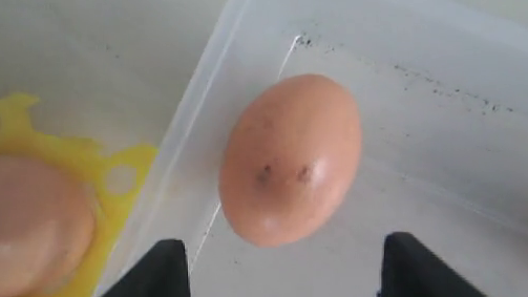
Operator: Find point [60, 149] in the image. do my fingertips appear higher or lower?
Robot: lower
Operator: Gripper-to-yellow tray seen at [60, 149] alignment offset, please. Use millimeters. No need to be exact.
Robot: left by 76 / up by 5
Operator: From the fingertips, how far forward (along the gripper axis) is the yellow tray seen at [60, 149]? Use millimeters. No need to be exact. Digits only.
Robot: 67
